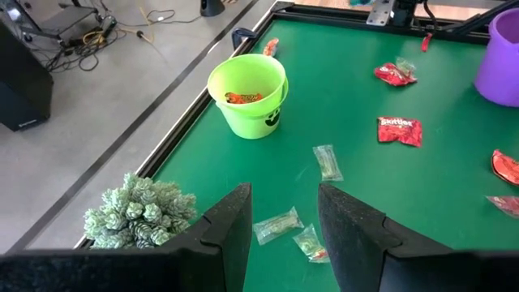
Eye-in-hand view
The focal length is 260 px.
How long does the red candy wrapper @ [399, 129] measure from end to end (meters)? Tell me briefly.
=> Around 0.081 m, longest side.
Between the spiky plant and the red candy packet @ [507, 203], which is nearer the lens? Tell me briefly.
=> Closer: the spiky plant
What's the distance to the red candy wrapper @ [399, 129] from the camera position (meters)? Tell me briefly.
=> Close to 0.509 m.
